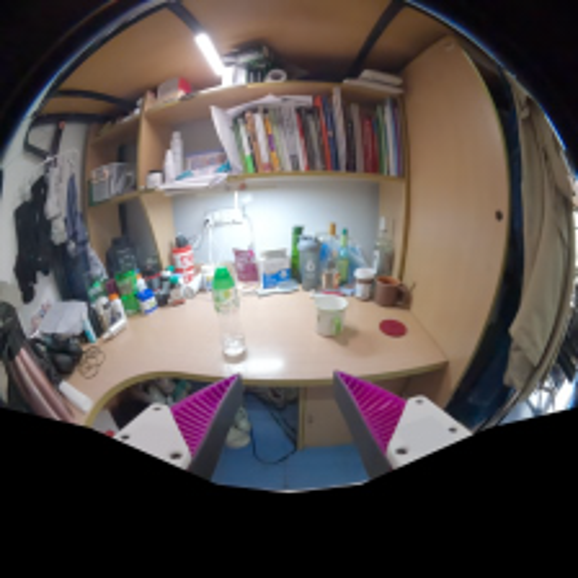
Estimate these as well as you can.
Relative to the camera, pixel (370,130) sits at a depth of 61.8 cm.
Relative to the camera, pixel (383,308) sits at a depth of 77.4 cm.
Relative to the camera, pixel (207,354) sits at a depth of 55.8 cm.
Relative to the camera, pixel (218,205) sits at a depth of 104.0 cm.
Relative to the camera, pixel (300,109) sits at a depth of 59.5 cm.
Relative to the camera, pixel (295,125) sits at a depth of 62.5 cm.
